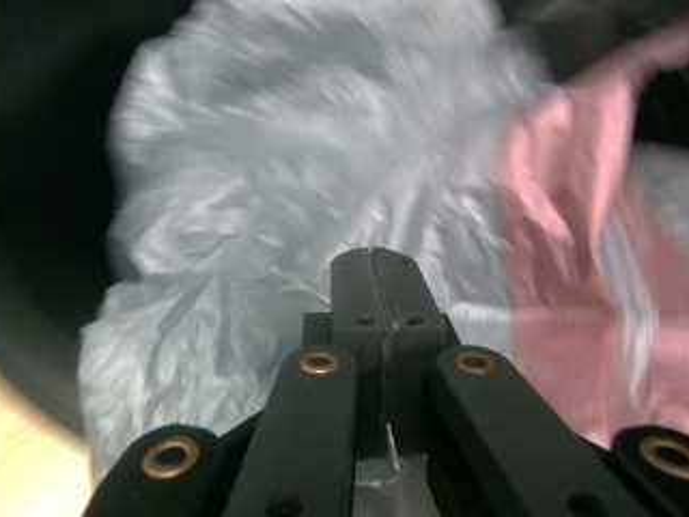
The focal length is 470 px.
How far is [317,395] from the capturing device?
64 mm

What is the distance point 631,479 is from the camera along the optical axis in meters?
0.055

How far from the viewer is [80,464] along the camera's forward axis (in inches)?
12.33

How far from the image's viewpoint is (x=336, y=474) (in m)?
0.052

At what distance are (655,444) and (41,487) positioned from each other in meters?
0.369

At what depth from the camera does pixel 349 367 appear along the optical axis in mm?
70

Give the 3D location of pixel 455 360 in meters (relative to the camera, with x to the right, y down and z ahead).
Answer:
(0.017, 0.016, 0.073)

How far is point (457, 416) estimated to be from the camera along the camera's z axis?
0.212ft

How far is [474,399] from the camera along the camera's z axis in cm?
6.5

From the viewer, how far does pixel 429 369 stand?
76 mm

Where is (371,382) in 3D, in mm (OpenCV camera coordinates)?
(4, 21, 80)

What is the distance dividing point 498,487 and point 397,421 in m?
0.028

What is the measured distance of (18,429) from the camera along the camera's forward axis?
0.319 m

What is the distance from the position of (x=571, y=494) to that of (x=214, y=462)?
0.131 ft

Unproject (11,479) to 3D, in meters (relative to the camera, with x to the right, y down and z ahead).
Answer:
(-0.225, 0.149, 0.304)

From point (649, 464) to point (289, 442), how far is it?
0.139 feet

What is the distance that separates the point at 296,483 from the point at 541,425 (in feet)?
0.105
